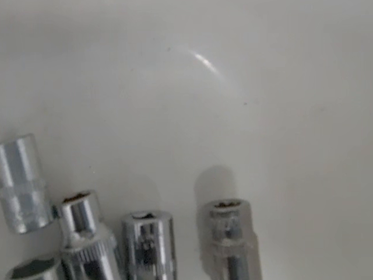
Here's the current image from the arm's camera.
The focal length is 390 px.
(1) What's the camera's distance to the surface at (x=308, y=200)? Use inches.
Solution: 5.3 in.
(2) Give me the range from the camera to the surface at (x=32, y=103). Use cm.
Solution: 10.9 cm.
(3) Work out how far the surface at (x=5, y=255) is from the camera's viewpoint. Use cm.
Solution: 10.7 cm.
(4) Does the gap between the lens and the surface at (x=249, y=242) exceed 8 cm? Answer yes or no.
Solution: Yes.
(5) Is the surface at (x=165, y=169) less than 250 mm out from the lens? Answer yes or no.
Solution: Yes.
